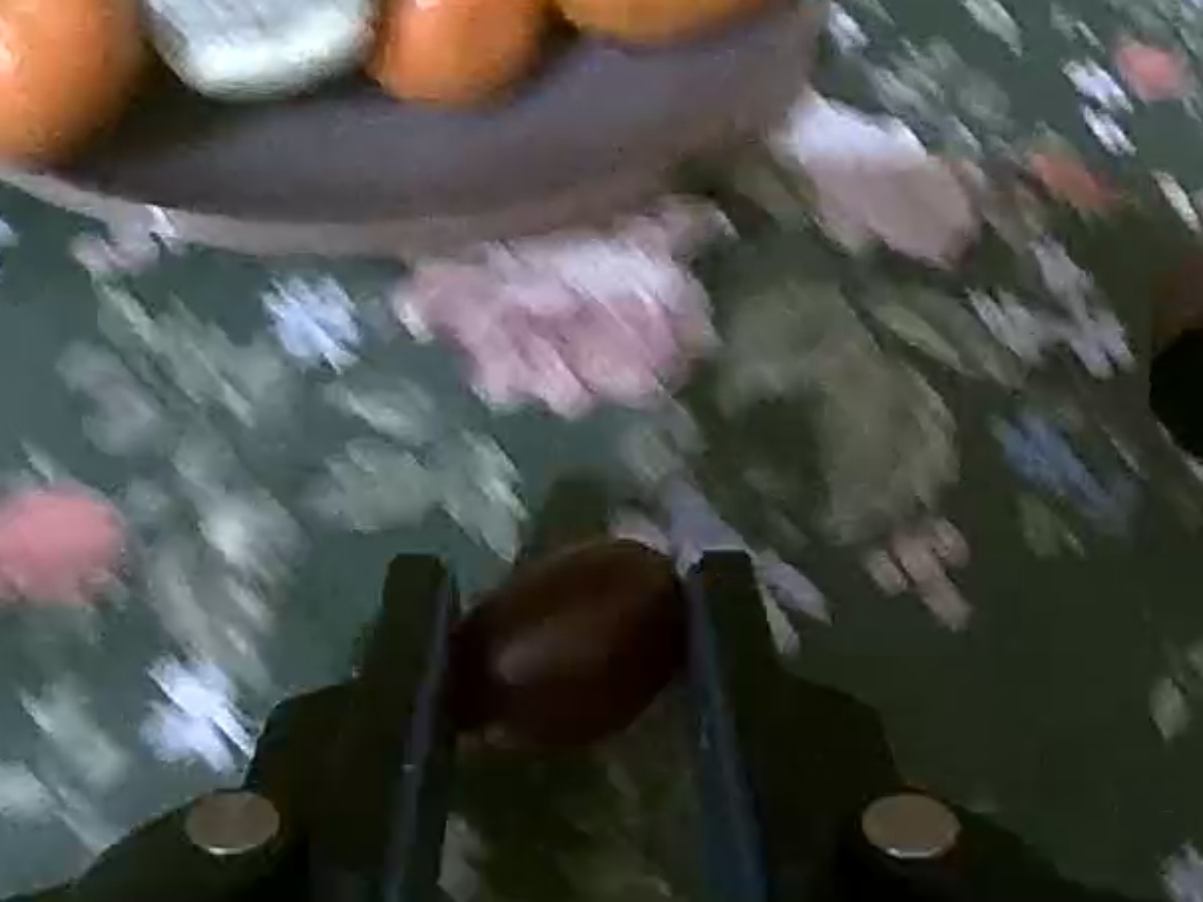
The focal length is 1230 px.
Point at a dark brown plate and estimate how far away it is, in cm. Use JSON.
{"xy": [349, 170], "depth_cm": 19.7}
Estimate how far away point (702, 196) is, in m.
0.21
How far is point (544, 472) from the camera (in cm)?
17.2
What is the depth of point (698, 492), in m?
0.17
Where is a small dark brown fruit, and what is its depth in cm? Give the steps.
Pixel: (580, 636)
Edges: (567, 548), (567, 751)
Size in pixels = 751 - 548 = 203 px
Physical size ≈ 2.1 cm
Depth = focal length · physical size / size in pixels = 1230 · 2.1 / 203 = 12.7 cm
